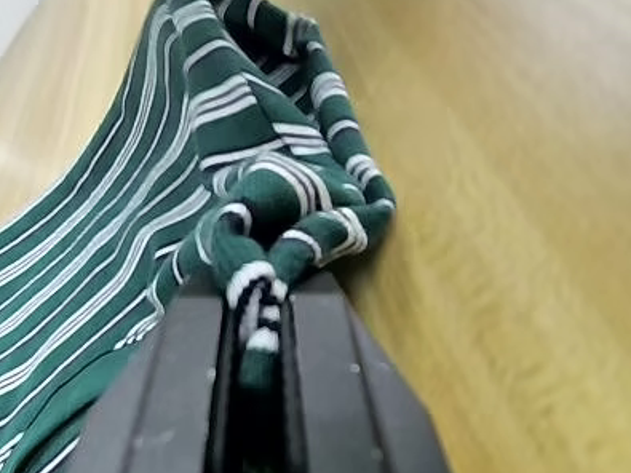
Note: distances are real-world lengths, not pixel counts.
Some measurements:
The vector from pixel x=499, y=214 to pixel x=120, y=301 has a length of 0.121 meters.
Pixel x=473, y=456 sits 0.091 meters from the camera.
In camera coordinates, pixel x=87, y=243 has a depth of 0.204 meters.
